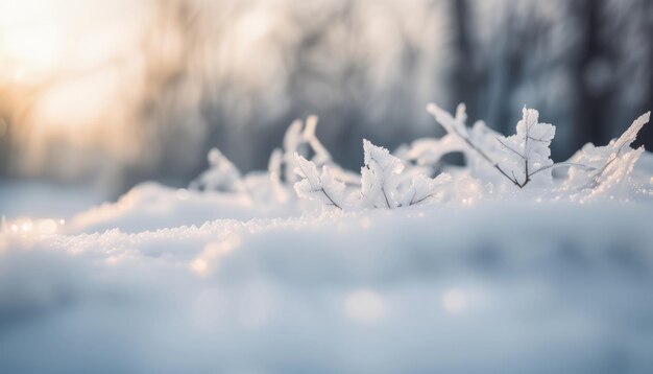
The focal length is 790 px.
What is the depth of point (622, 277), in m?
0.298
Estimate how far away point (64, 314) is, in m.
0.297
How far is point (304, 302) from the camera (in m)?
0.295
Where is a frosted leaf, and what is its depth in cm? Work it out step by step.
Position in the image: (606, 163)
Endpoints: (576, 189), (650, 115)
Span in the image = √((650 - 576)² + (189 - 115)²) = 105 px
Actual span ≈ 5.0 cm
Depth = focal length × actual span / span in the image = 790 × 5.0 / 105 = 37.6 cm
